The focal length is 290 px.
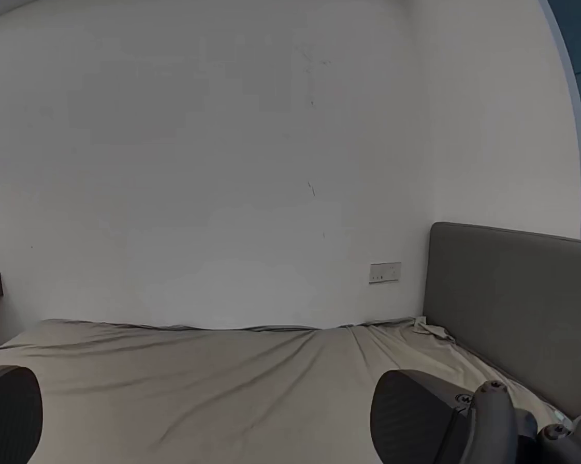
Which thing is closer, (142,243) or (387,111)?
(142,243)

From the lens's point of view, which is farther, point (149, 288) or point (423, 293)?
point (423, 293)

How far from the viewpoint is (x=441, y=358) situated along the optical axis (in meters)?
1.054

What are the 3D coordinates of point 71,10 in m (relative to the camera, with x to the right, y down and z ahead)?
(-1.059, -1.222, 0.951)

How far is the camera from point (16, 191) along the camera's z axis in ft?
3.281

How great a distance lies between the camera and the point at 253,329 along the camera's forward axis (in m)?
1.312

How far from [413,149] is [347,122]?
38.4cm

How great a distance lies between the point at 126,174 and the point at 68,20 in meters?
0.971

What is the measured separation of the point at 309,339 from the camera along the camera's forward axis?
125.6cm

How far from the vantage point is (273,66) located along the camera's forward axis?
1228 mm

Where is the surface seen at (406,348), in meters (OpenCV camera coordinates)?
(0.515, 0.484, 1.161)

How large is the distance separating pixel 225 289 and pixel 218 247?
7.88 inches

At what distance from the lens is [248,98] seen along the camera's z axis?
1218mm

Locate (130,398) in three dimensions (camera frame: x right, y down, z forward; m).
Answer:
(-0.452, 0.516, 0.703)

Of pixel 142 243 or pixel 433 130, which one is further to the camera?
pixel 433 130

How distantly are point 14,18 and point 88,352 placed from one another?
1.929 metres

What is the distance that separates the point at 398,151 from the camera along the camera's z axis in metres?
1.398

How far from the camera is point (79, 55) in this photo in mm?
1006

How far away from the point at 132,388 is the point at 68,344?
44.5 cm

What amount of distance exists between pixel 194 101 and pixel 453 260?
136.4cm

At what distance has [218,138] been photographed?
1209 mm
